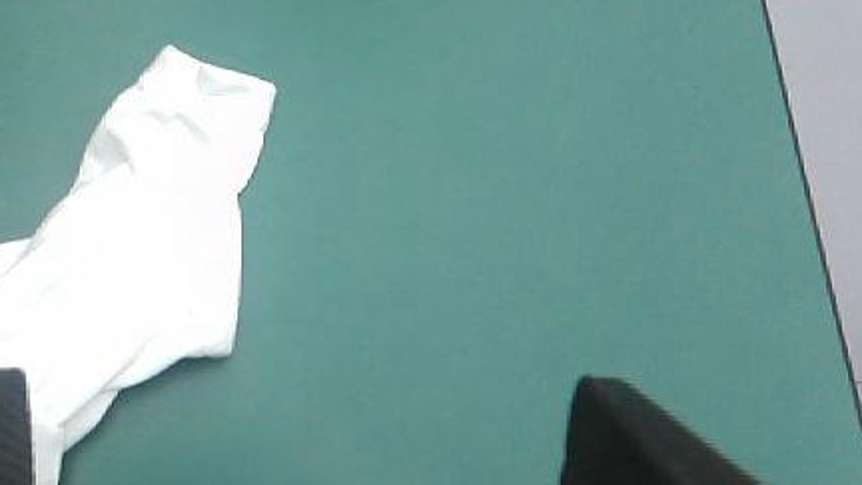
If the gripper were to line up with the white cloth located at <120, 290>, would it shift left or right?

Left

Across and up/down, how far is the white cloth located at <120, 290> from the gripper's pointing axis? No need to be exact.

Left: 2 in, then down: 3 in

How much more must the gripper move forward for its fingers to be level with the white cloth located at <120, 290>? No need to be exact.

8 in

